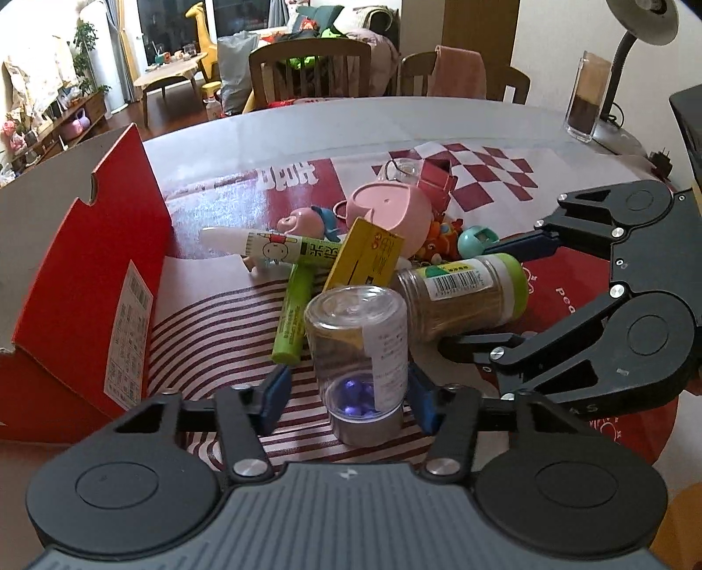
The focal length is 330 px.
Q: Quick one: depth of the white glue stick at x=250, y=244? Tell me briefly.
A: The estimated depth of the white glue stick at x=250, y=244 from the camera is 186 millimetres.
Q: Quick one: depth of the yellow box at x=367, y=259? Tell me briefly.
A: The estimated depth of the yellow box at x=367, y=259 from the camera is 168 millimetres.
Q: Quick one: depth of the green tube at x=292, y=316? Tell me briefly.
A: The estimated depth of the green tube at x=292, y=316 from the camera is 186 millimetres.
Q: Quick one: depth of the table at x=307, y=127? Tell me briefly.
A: The estimated depth of the table at x=307, y=127 from the camera is 396 millimetres.
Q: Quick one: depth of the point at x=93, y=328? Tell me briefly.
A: The estimated depth of the point at x=93, y=328 from the camera is 126 millimetres.
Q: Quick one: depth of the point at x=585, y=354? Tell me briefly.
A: The estimated depth of the point at x=585, y=354 from the camera is 96 millimetres.
